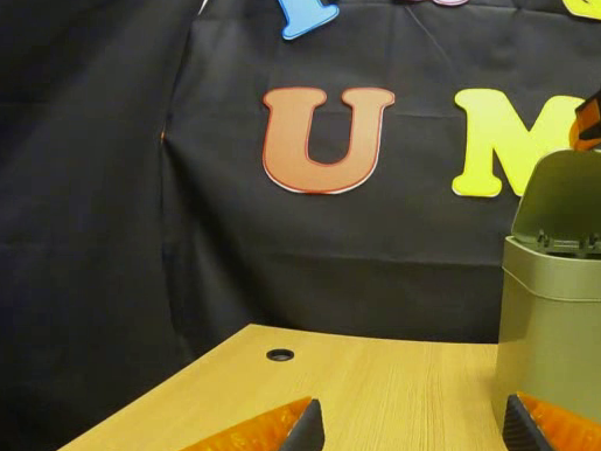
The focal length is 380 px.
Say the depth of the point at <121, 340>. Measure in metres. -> 0.728 m
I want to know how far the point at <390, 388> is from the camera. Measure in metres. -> 0.485 m
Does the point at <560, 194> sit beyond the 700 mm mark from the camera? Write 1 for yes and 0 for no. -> 0
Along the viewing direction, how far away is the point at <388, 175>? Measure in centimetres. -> 74.8 cm
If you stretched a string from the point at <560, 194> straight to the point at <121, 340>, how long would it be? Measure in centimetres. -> 86.1 cm
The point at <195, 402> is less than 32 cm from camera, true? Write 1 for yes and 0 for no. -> 0
